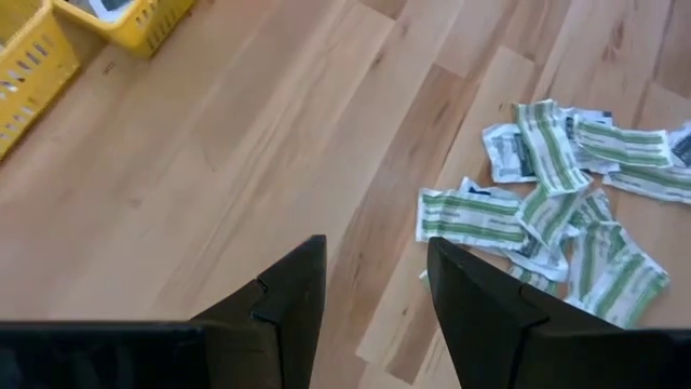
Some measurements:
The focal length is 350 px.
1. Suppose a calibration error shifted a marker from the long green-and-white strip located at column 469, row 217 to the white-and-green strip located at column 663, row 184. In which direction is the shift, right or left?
right
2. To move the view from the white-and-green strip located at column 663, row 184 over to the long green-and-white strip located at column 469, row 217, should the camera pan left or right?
left
